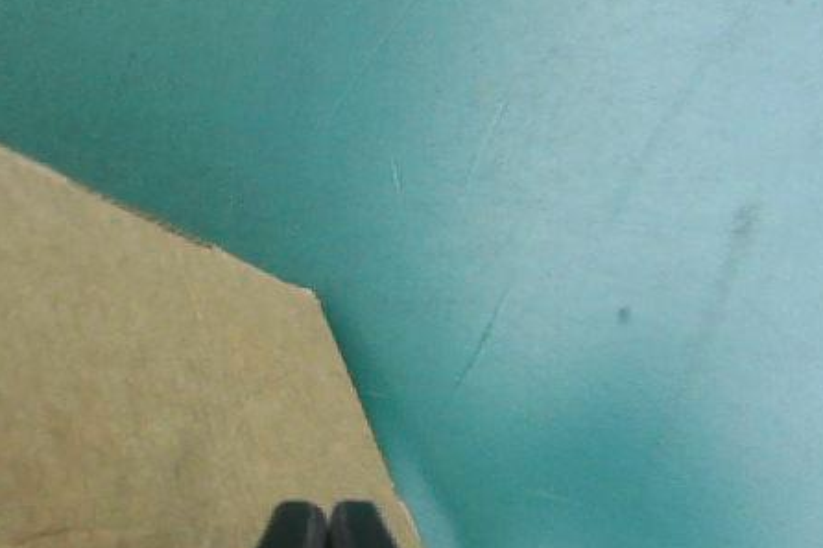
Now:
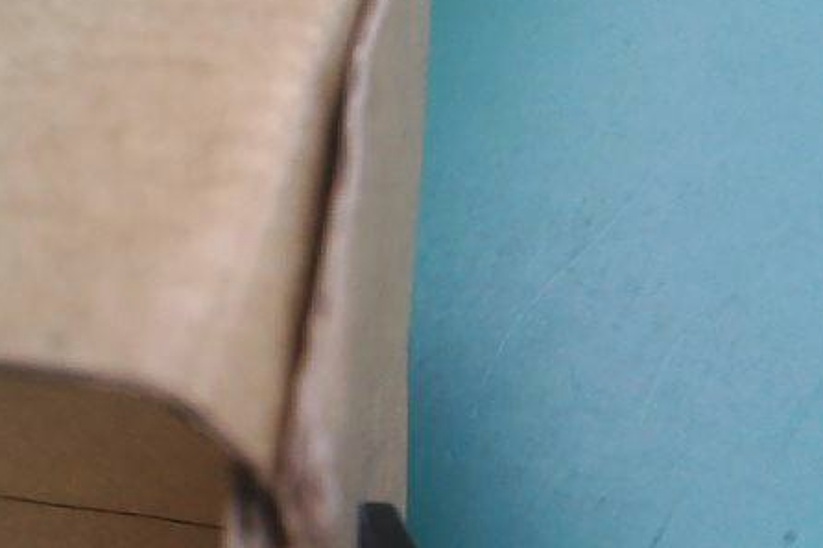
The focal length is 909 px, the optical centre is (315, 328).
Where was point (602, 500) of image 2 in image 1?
[427, 302]
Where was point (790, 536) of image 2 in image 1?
[624, 312]
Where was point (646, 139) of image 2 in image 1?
out of view
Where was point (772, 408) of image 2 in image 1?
[601, 174]
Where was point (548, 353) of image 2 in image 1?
[364, 150]
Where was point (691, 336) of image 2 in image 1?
[511, 106]
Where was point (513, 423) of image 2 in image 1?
[333, 233]
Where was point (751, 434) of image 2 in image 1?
[579, 206]
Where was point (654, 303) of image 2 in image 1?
[470, 75]
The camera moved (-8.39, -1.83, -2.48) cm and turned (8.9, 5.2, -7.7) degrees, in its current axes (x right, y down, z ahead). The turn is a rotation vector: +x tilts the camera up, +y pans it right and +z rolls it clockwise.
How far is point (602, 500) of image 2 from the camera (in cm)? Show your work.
In image 1: (427, 302)
Lens distortion: small
Corrected for the turn = (427, 302) rotated by (-8.9, -5.2, 7.7) degrees = (338, 453)
Shift in x = 338 - 602 = -264 px
Pixels from centre = 338 - 315 = 23 px
Depth = (focal length * move right - pixels from centre * move ahead) / shift = (909 * (-8.39) - 23 * (-2.48)) / (-264) = (-7626.51 - (-57.04)) / (-264) = -7569.47 / (-264) = 28.7 cm
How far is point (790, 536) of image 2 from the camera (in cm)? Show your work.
In image 1: (624, 312)
Lens distortion: small
Corrected for the turn = (624, 312) rotated by (-8.9, -5.2, 7.7) degrees = (528, 488)
Shift in x = 528 - 790 = -262 px
Pixels from centre = 528 - 315 = 213 px
Depth = (focal length * move right - pixels from centre * move ahead) / shift = (909 * (-8.39) - 213 * (-2.48)) / (-262) = (-7626.51 - (-528.24)) / (-262) = -7098.27 / (-262) = 27.1 cm
